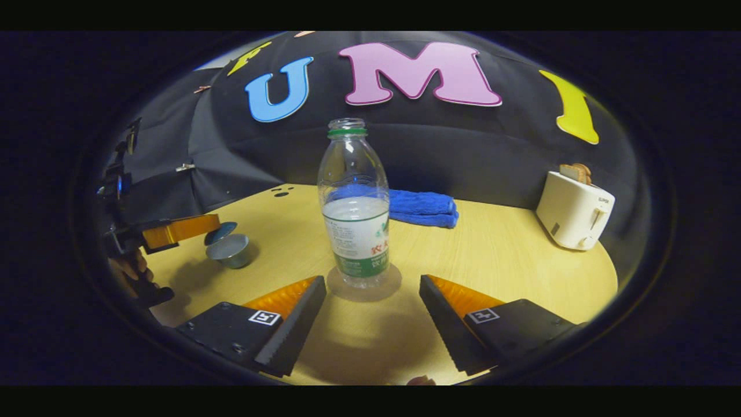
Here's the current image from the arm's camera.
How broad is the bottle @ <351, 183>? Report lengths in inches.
2.7 inches.

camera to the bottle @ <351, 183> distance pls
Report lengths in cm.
16.5 centimetres.

